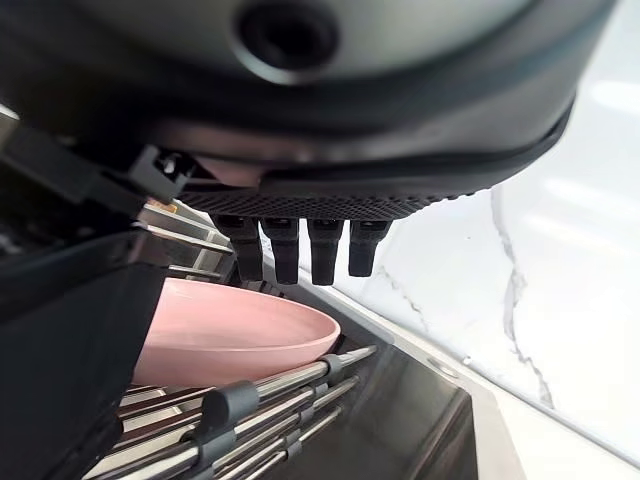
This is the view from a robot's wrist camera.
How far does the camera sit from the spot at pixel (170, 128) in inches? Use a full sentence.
As far as I can tell, the spot at pixel (170, 128) is 2.1 in from the camera.
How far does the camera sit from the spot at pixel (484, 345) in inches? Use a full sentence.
The camera is separated from the spot at pixel (484, 345) by 15.5 in.
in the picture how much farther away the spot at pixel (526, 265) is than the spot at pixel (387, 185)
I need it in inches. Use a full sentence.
Compared with the spot at pixel (387, 185), the spot at pixel (526, 265) is farther from the lens by 12.2 in.
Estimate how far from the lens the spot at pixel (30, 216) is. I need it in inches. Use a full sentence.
In this image, the depth of the spot at pixel (30, 216) is roughly 1.9 in.
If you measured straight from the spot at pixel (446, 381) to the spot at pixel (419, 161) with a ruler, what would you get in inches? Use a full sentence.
Measured point to point, the spot at pixel (446, 381) and the spot at pixel (419, 161) are 10.0 in apart.
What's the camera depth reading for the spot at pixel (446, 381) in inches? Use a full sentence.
The spot at pixel (446, 381) lies at roughly 10.3 in from the camera.
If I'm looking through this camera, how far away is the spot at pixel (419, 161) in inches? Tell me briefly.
The spot at pixel (419, 161) sits 2.5 in from the camera.
